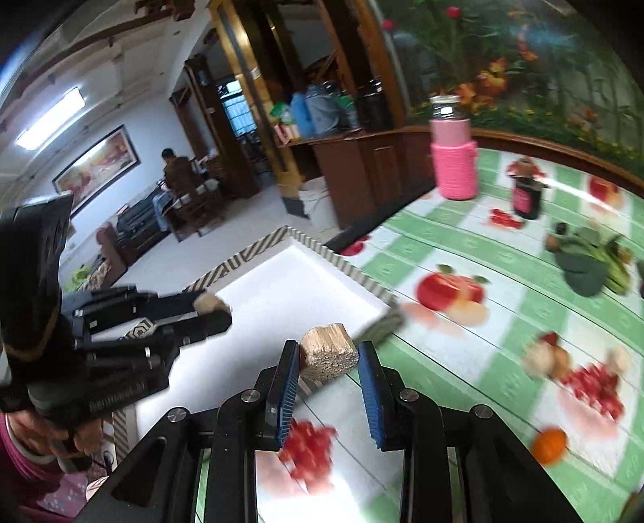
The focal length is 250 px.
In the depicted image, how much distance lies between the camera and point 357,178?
1.416 m

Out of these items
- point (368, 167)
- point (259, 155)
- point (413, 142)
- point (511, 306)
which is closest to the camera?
point (511, 306)

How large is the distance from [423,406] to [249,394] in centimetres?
5.9

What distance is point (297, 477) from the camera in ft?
0.503

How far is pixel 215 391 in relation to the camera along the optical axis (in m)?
0.223

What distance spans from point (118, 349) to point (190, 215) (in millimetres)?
3373

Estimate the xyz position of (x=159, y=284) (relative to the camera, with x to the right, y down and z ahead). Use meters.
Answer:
(-1.823, -0.020, 2.326)

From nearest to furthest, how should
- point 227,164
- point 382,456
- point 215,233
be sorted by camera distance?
point 382,456 < point 215,233 < point 227,164

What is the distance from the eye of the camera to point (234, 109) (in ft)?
11.674

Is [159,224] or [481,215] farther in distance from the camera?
[159,224]

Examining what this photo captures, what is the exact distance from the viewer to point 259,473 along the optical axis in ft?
0.527

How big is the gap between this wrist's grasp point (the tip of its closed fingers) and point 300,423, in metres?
0.102

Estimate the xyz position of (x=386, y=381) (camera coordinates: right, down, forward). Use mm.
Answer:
(23, 36, 87)

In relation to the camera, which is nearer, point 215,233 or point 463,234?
point 463,234

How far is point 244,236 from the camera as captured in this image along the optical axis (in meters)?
2.420

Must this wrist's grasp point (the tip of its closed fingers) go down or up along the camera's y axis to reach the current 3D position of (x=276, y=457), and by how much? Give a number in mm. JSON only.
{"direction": "down", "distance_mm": 107}

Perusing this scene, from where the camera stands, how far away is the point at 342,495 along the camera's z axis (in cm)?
13.4

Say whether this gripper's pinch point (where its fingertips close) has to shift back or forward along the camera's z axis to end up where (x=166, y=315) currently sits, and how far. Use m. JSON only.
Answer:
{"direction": "forward", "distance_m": 0.024}

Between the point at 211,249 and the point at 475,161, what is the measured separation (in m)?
2.621

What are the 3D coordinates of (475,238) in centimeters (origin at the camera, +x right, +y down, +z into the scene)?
(21.1, -6.7, 29.5)

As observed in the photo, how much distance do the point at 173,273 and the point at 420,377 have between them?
2.822m

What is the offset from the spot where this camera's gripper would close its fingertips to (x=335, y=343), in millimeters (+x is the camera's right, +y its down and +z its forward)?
(4, -10, -17)

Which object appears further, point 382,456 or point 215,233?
point 215,233

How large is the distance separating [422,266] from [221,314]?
23.6cm

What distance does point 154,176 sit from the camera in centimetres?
358.4

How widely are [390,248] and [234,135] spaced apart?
12.067ft

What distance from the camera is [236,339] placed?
0.269 m
